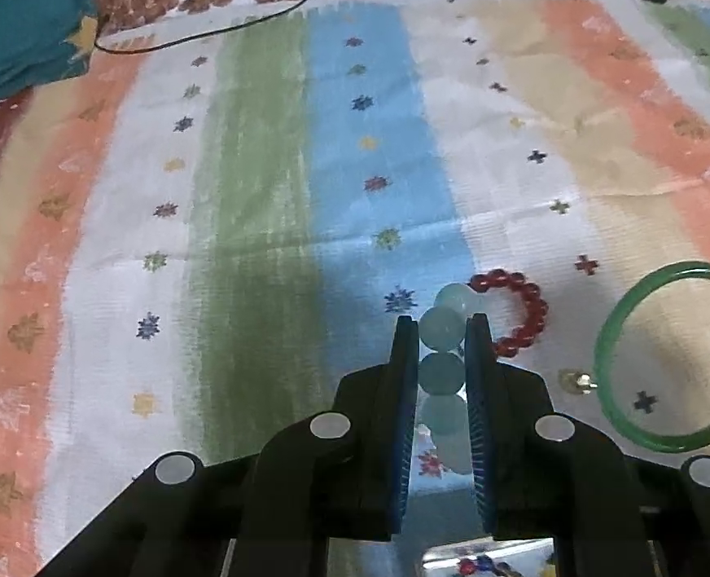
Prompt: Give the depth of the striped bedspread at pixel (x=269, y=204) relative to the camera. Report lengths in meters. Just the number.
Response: 0.414

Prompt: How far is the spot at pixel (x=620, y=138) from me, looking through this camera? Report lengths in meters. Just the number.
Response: 0.420

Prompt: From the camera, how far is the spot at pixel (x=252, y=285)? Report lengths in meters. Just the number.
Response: 0.371

